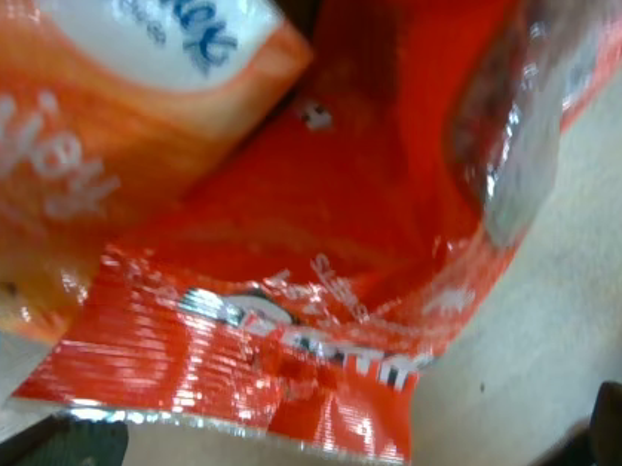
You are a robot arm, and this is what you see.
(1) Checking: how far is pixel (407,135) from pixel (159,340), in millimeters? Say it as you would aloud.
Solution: Sixty millimetres.
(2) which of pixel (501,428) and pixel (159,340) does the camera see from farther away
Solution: Pixel (501,428).
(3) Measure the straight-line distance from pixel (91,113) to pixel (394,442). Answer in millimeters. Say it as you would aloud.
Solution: One hundred fourteen millimetres.
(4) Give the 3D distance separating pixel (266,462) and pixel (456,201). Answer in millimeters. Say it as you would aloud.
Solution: One hundred forty-six millimetres.
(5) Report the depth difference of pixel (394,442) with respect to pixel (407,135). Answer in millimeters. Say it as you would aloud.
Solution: Forty-three millimetres.
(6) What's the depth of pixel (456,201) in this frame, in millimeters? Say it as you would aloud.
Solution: Eighty-five millimetres.
